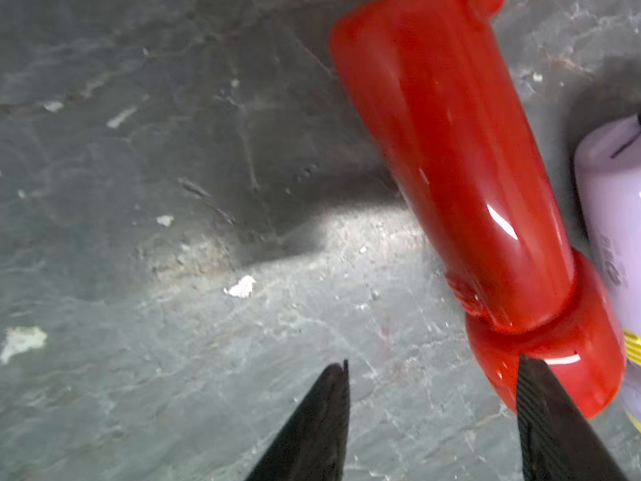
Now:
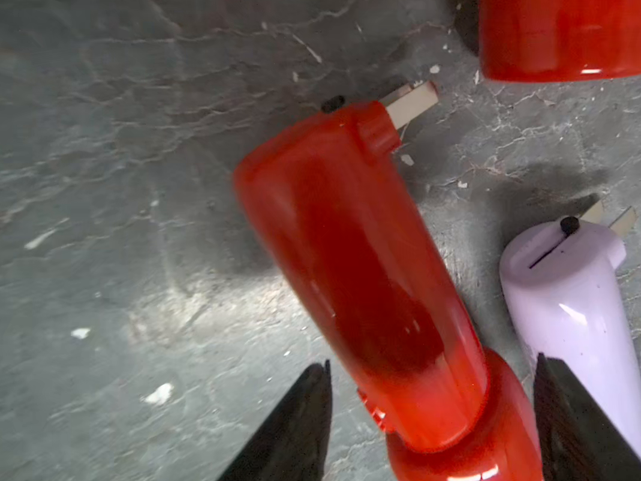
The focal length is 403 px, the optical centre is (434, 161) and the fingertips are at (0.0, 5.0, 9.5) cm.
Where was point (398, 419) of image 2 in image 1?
[487, 302]
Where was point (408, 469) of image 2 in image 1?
[492, 349]
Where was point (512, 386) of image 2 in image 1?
[596, 276]
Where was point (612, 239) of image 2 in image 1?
out of view
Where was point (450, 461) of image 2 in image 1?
[534, 344]
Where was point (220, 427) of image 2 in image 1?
[299, 322]
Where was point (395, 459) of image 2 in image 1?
[480, 340]
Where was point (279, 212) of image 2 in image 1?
[380, 72]
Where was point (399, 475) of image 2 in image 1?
[482, 357]
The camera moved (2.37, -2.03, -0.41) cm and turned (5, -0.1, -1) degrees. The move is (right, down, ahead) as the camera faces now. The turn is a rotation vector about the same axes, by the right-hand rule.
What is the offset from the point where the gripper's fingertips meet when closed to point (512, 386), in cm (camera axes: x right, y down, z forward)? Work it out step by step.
Same point in image 1: (596, 276)
Lens distortion: small
With the camera's turn undone = (596, 276) rotated by (-5, 0.1, 1) degrees = (599, 318)
Shift in x = 599 - 512 = 87 px
Pixels from centre = 599 - 434 = 165 px
Depth = (focal length * move right - pixels from centre * move ahead) / shift = (403 * 2.37 - 165 * (-0.41)) / 87 = (955.11 - (-67.65)) / 87 = 1022.76 / 87 = 11.8 cm
Right of the camera ~ 2.3 cm
Down from the camera ~ 6.2 cm
From the fingertips = (right, down, depth) - fingertips = (2.3, 6.2, 11.8) - (0.0, 5.0, 9.5) = (2.3, 1.2, 2.3) cm
Would the fingertips close on that exact spot? no
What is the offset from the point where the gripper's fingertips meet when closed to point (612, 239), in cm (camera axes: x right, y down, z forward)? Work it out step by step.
Same point in image 1: out of view, so can't triangulate
Estimated depth ~ 12.5 cm
Right of the camera = (x - centre x) * depth / focal length = (612 - 434) * 12.5 / 403 = 5.5 cm
Down from the camera = (y - centre y) * depth / focal length = (239 - 161) * 12.5 / 403 = 2.4 cm
From the fingertips = (right, down, depth) - fingertips = (5.5, 2.4, 12.5) - (0.0, 5.0, 9.5) = (5.5, -2.6, 3.0) cm
Would the fingertips close on that exact spot? no
